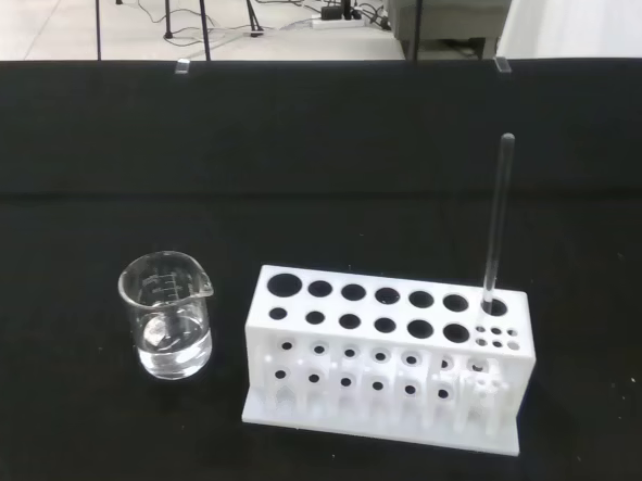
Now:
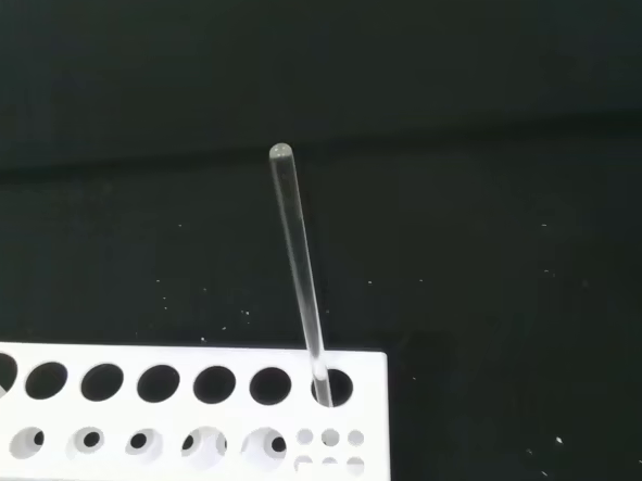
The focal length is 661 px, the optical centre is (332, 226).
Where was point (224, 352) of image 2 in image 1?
[424, 284]
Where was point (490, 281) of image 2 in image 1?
[582, 284]
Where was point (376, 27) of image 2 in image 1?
[487, 120]
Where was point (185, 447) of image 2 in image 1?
[408, 328]
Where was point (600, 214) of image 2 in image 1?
out of view
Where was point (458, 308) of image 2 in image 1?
[560, 299]
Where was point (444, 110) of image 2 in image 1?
[542, 176]
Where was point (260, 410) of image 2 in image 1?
[451, 314]
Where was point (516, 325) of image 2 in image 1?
[601, 311]
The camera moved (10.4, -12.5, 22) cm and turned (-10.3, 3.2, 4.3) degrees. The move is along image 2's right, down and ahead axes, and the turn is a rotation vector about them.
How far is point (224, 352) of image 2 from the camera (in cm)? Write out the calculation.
Same point in image 1: (424, 284)
Lens distortion: small
Without the rotation = (424, 284) rotated by (10.3, -3.2, -4.3) degrees = (386, 159)
Shift in y = 159 - 352 = -193 px
Pixels from centre = 159 - 226 = -67 px
Depth = (focal length * move down - pixels from centre * move ahead) / shift = (661 * (-12.5) - (-67) * 22) / (-193) = (-8262.5 - (-1474)) / (-193) = -6788.5 / (-193) = 35.2 cm
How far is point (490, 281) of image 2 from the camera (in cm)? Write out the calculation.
Same point in image 1: (582, 284)
Lens distortion: small
Without the rotation = (582, 284) rotated by (10.3, -3.2, -4.3) degrees = (540, 148)
Shift in y = 148 - 281 = -133 px
Pixels from centre = 148 - 226 = -78 px
Depth = (focal length * move down - pixels from centre * move ahead) / shift = (661 * (-12.5) - (-78) * 22) / (-133) = (-8262.5 - (-1716)) / (-133) = -6546.5 / (-133) = 49.2 cm
